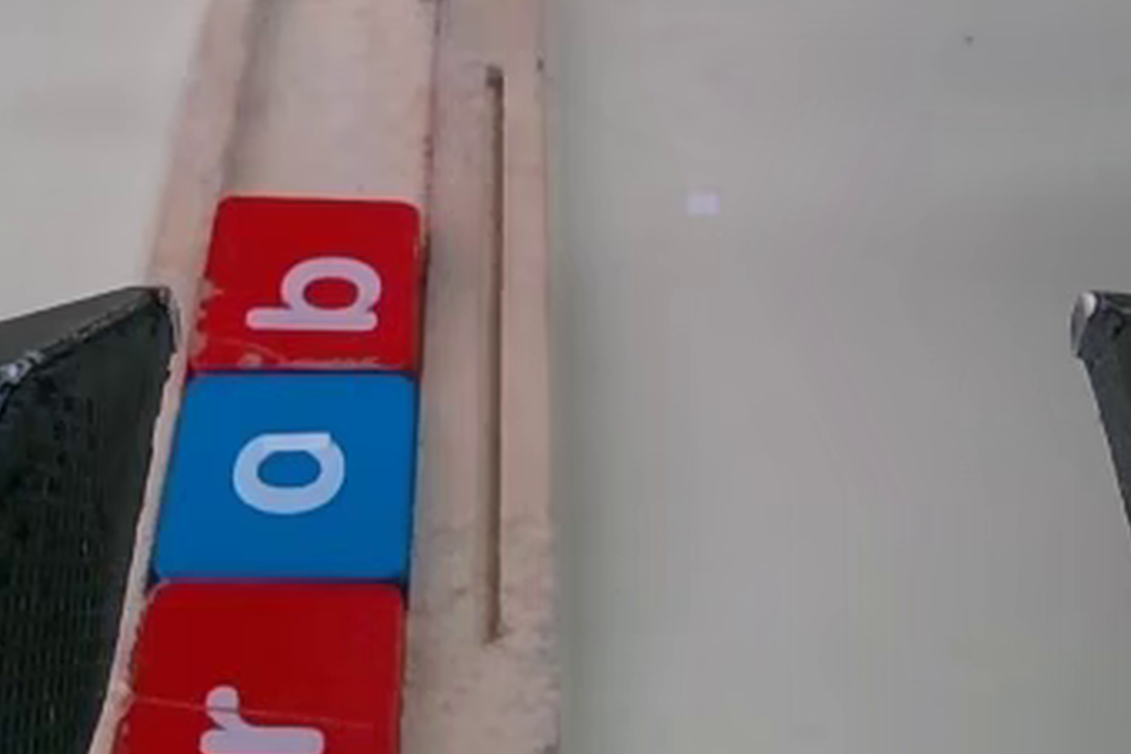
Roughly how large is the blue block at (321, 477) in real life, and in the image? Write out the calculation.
Actual size ≈ 3.1 cm
Edges: (169, 475), (413, 479)
Size in pixels = √((413 - 169)² + (479 - 475)²) = 244 px
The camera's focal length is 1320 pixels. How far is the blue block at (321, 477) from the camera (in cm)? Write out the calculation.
Distance = focal length × actual size / size in pixels = 1320 × 3.1 / 244 = 16.8 cm
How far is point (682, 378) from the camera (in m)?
0.19
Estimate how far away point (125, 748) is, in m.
0.14
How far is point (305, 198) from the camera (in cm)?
19.6
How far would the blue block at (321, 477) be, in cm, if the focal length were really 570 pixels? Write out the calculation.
Distance = focal length × actual size / size in pixels = 570 × 3.1 / 244 = 7.2 cm
